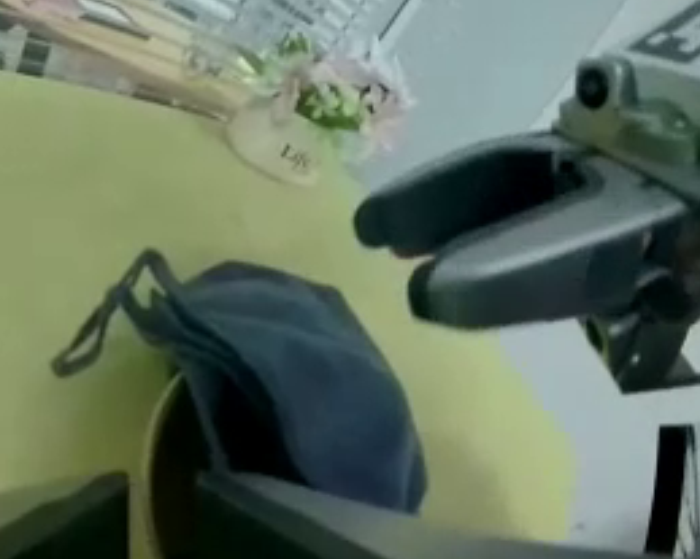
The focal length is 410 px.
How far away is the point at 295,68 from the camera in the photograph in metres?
0.383

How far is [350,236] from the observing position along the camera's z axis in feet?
1.599

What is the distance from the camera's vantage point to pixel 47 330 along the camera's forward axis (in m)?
0.147

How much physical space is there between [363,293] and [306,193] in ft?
0.508

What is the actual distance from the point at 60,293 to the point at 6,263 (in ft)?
0.106

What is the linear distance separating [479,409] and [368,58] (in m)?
0.361

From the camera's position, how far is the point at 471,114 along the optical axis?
848 mm

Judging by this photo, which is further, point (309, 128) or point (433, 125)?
point (433, 125)

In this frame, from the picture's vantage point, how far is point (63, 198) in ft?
0.673

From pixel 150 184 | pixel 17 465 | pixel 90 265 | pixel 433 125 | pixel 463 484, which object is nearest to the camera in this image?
pixel 17 465

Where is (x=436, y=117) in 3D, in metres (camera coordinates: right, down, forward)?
(0.184, -0.313, 0.836)

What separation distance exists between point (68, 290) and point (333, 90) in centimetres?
32.0

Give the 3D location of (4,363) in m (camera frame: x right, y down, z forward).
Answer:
(-0.136, 0.037, 0.122)

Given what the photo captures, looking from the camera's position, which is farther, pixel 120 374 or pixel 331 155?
pixel 331 155

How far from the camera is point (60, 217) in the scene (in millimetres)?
194

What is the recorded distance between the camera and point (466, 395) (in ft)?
1.402

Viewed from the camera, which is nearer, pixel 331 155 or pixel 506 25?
pixel 331 155

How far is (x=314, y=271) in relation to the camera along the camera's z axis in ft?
1.210

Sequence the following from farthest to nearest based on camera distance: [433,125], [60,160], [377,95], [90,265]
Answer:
[433,125]
[377,95]
[60,160]
[90,265]

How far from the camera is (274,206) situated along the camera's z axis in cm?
40.4

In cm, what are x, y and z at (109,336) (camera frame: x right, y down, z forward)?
(-11.4, 2.9, 17.4)

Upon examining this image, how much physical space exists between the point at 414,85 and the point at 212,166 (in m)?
0.516

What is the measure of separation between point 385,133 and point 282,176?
0.119m
